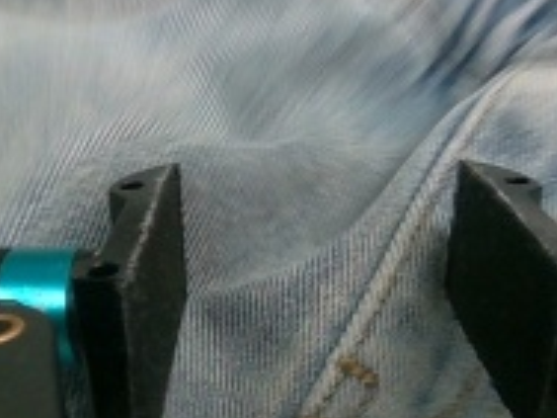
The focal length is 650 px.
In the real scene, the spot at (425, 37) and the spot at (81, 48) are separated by 2.8 inches, point to point.
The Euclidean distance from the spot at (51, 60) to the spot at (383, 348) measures 3.3 inches.
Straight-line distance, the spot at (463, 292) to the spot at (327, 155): 1.5 inches.
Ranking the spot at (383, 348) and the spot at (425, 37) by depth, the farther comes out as the spot at (425, 37).
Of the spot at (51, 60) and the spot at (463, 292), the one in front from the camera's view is the spot at (463, 292).
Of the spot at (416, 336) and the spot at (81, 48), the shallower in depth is the spot at (416, 336).
